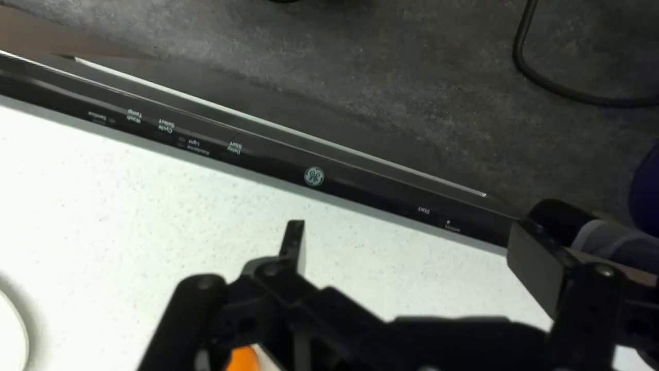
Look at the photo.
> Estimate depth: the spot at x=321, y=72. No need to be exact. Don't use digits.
One hundred sixteen centimetres
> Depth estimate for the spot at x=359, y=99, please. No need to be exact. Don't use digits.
One hundred nineteen centimetres
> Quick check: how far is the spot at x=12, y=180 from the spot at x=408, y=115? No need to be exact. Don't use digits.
One hundred six centimetres
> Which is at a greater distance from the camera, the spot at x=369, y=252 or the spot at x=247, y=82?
The spot at x=247, y=82
